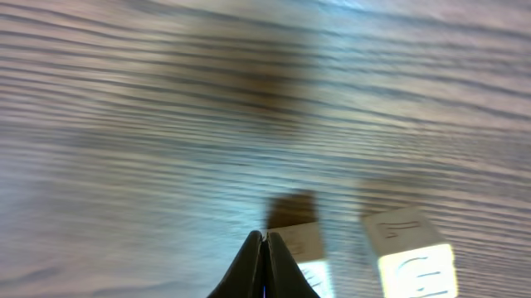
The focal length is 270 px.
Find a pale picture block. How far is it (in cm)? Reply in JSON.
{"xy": [410, 247], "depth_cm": 11.3}
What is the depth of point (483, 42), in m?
0.113
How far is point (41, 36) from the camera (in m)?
0.123
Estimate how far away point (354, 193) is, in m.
0.137
